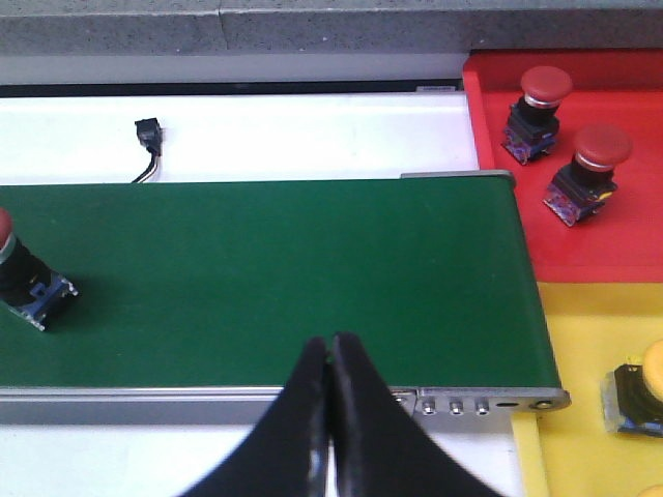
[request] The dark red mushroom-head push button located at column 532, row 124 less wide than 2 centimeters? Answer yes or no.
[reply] no
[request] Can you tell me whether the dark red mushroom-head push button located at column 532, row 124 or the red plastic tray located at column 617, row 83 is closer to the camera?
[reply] the dark red mushroom-head push button
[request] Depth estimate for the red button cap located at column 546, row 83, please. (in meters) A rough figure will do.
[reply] 0.39 meters
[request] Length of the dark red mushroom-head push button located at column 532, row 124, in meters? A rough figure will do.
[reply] 0.08 meters
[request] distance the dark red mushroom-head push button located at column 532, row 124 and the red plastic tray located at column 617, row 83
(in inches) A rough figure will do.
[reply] 5 inches
